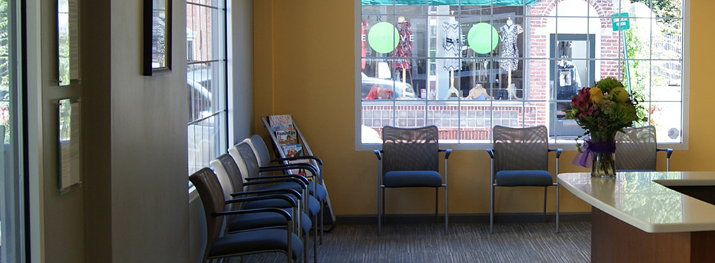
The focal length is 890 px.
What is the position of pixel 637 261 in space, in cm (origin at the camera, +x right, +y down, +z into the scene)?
(100, 47, 320)

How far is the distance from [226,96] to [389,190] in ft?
6.61

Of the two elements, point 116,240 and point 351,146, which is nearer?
point 116,240

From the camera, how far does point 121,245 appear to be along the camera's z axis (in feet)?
12.0

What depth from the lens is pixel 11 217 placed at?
9.74 feet

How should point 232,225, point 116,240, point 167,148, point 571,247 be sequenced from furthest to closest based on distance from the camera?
point 571,247 > point 232,225 > point 167,148 > point 116,240

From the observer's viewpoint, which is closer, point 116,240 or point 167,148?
point 116,240

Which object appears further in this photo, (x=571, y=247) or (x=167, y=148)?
(x=571, y=247)

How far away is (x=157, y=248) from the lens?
4.23 meters

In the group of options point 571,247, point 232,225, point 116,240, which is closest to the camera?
point 116,240

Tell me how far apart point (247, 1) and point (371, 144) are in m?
1.71

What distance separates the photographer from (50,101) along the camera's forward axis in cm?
317

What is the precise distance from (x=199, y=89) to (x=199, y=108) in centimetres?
13

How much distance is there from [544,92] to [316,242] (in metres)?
2.70

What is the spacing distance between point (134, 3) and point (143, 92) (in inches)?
15.7

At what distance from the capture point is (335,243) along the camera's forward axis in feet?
23.4

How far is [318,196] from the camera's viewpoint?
6.92 m

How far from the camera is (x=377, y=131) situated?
801cm

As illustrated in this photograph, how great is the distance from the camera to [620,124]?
3.79 meters

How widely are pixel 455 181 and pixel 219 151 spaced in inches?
96.6

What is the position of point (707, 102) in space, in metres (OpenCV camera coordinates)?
(3.18, -0.27, 8.14)

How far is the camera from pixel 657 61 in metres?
8.15

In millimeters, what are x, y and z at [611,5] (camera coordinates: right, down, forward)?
(2296, -1140, 8079)
